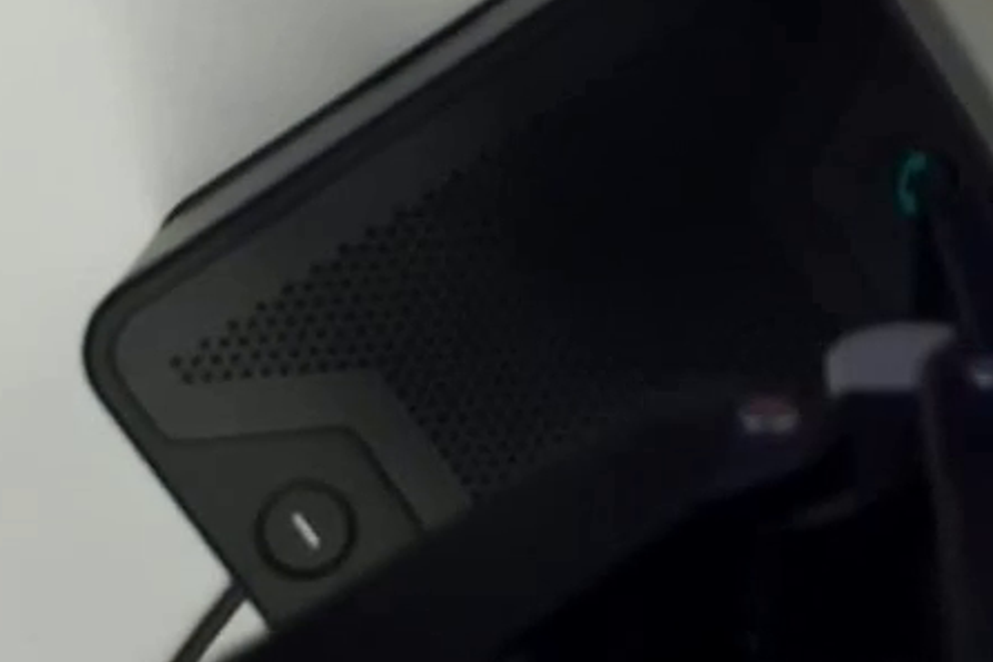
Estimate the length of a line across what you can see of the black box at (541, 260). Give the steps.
Real span ≈ 12.0 cm
Opposite edges: (173, 502), (907, 21)
Span in pixels = sqrt((907 - 173)^2 + (502 - 21)^2) = 878 px
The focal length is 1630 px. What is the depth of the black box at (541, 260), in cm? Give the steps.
Depth = focal length * real span / span in pixels = 1630 * 12.0 / 878 = 22.3 cm
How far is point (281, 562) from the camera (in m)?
0.22
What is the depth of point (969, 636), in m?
0.09
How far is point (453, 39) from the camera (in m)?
0.27
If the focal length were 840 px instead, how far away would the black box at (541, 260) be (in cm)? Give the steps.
Depth = focal length * real span / span in pixels = 840 * 12.0 / 878 = 11.5 cm
